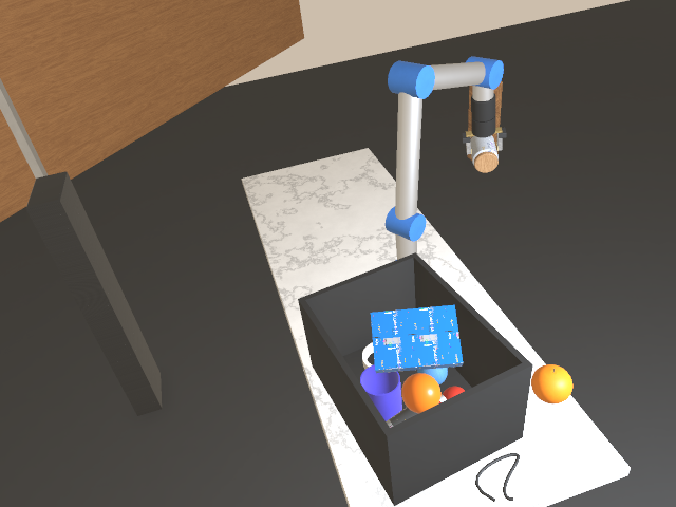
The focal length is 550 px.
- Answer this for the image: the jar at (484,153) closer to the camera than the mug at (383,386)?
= Nope
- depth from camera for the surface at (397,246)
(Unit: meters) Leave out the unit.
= 1.49
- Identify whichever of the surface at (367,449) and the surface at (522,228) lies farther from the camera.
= surface at (522,228)
